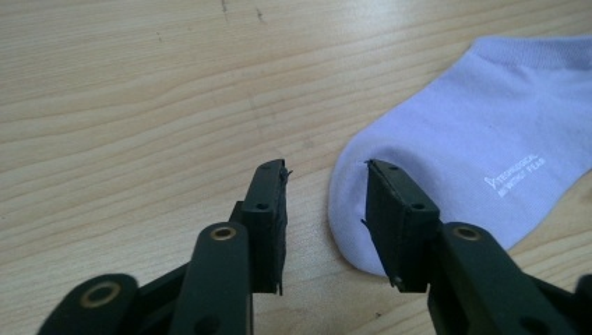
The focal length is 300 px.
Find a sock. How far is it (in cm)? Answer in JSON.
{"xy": [486, 136], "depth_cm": 15.2}
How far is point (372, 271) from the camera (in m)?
0.12
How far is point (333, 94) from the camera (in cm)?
16.6
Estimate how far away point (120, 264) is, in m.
0.12
